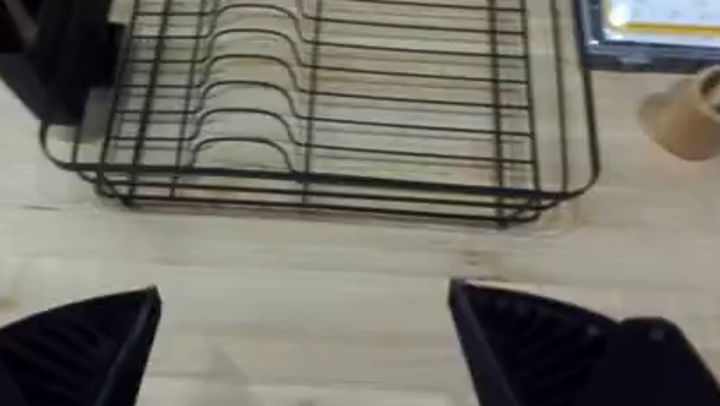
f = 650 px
The distance between the camera and pixel column 696, row 195 comes out to 58 cm.
Of pixel column 265, row 286 and the rack at column 323, row 80, the more distant from the viewpoint is the rack at column 323, row 80.
Pixel column 32, row 156 is at a depth of 55 cm.
